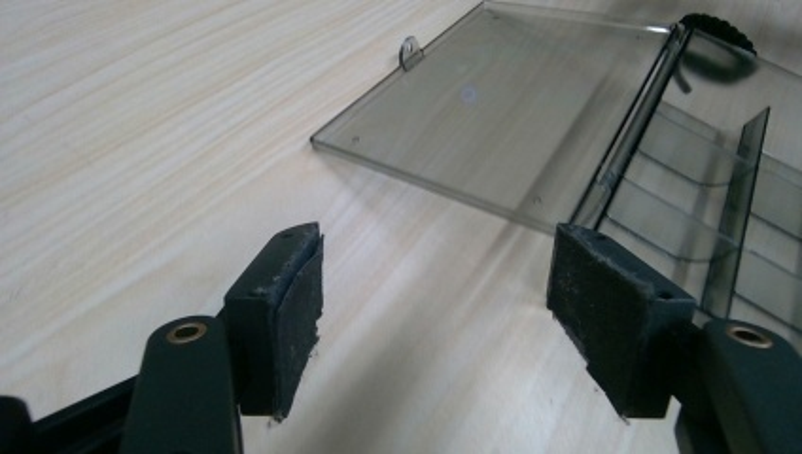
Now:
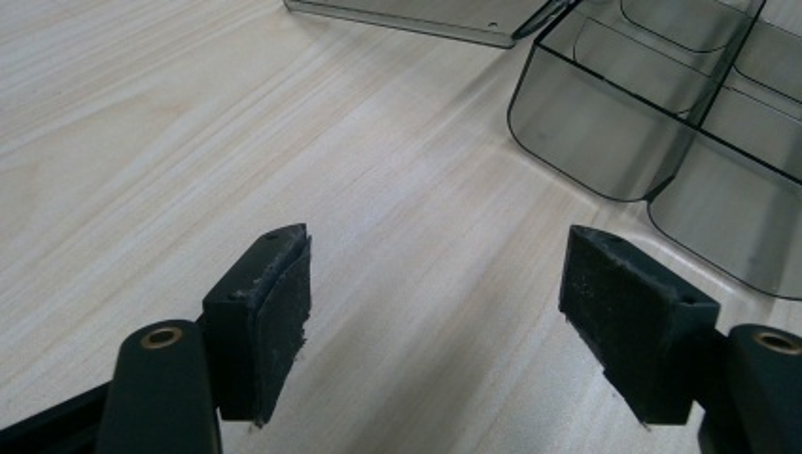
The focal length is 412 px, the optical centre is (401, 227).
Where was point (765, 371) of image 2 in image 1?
on the gripper
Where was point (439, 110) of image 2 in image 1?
[477, 265]
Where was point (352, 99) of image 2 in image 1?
[391, 255]
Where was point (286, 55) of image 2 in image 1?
[318, 204]
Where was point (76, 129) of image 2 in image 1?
[104, 309]
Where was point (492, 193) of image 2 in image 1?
[538, 362]
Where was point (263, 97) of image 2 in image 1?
hidden
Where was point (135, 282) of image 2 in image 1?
out of view
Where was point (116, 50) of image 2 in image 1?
[139, 203]
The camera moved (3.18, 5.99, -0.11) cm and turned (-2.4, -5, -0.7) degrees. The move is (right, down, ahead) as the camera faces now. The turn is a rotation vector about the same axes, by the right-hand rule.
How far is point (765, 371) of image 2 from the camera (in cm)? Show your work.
In image 1: it moves with the camera, so can't triangulate
Depth: about 5.4 cm
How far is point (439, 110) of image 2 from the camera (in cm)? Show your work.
In image 1: (477, 265)
Lens distortion: small
Without the rotation = (477, 265) rotated by (2.4, 5, 0.7) degrees = (514, 249)
Shift in y = 249 - 110 = 139 px
Pixels from centre = 249 - 227 = 22 px
Depth = (focal length * move down - pixels from centre * move ahead) / shift = (412 * 5.99 - 22 * (-0.11)) / 139 = (2467.88 - (-2.42)) / 139 = 2470.3 / 139 = 17.8 cm
